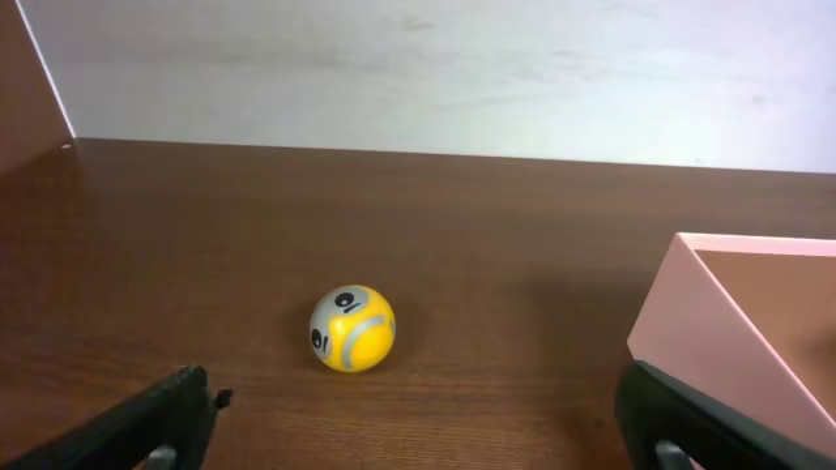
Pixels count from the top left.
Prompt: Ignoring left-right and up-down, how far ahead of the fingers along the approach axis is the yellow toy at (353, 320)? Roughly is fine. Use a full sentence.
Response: Only counting the approach direction, the yellow toy at (353, 320) is forward of the fingertip plane by 6 in.

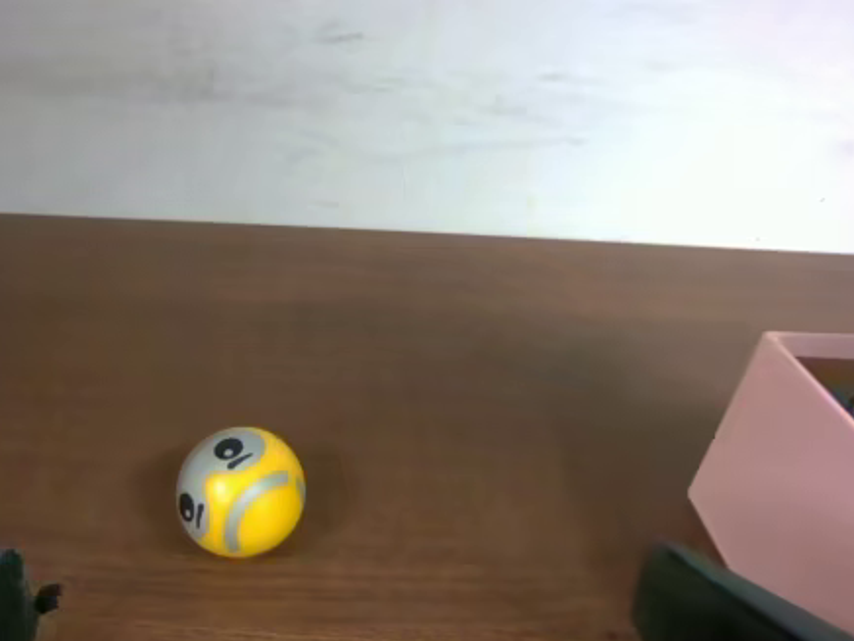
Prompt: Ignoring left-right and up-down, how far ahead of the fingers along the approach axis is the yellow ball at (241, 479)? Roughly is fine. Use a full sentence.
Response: Only counting the approach direction, the yellow ball at (241, 479) is forward of the fingertip plane by 6 in.

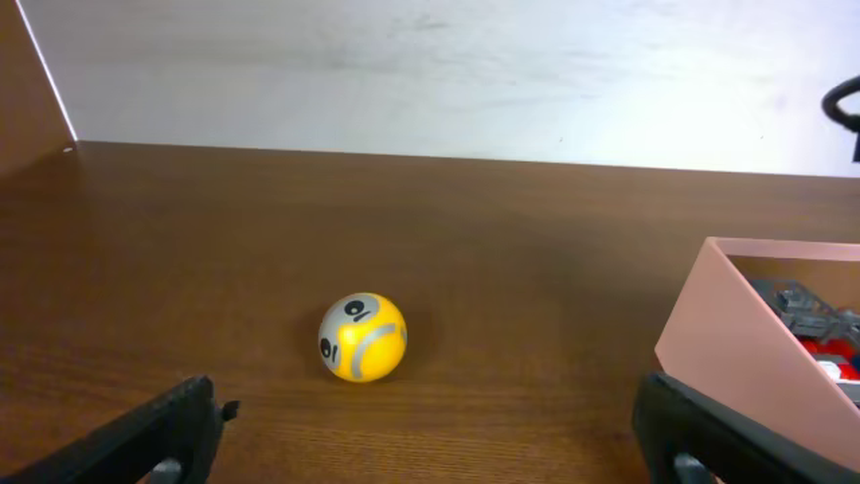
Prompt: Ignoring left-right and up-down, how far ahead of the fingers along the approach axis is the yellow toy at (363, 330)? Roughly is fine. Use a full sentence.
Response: Only counting the approach direction, the yellow toy at (363, 330) is forward of the fingertip plane by 6 in.

